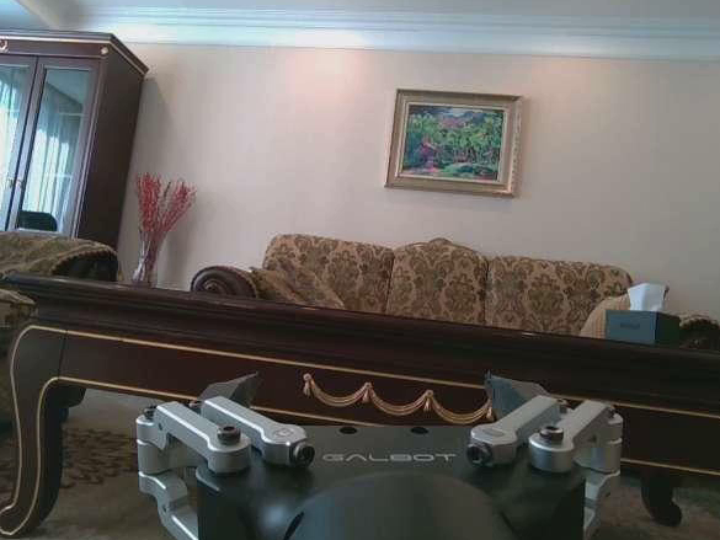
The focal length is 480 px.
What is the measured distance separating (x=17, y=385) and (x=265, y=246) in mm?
2220

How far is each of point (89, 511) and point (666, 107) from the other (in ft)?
11.319

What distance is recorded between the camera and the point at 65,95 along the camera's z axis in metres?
2.992

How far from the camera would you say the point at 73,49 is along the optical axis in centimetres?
296.1

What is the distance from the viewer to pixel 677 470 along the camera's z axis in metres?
0.785

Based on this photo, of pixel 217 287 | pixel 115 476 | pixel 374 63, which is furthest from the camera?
pixel 374 63

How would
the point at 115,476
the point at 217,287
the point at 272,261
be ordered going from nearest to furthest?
the point at 115,476 → the point at 217,287 → the point at 272,261

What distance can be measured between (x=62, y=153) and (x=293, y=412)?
291.4 cm

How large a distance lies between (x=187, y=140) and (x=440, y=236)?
183.3cm

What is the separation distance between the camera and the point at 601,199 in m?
2.912

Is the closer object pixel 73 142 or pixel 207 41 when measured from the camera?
pixel 73 142

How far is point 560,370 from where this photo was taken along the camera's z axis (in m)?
0.817

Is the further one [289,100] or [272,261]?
[289,100]

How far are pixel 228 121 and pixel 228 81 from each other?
28.7 cm

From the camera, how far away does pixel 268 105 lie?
323.9 cm

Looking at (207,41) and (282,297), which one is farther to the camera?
(207,41)

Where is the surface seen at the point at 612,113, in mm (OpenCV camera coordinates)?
(1541, -957, 2968)

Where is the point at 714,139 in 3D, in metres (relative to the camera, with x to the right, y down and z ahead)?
(2.093, -0.772, 2.875)

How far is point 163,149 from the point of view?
329.1 centimetres

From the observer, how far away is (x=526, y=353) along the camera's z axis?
32.31 inches

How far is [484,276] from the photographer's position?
268.4cm

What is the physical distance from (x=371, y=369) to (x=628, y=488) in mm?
1360

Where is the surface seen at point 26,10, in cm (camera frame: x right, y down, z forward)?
(-225.6, -175.9, 318.4)
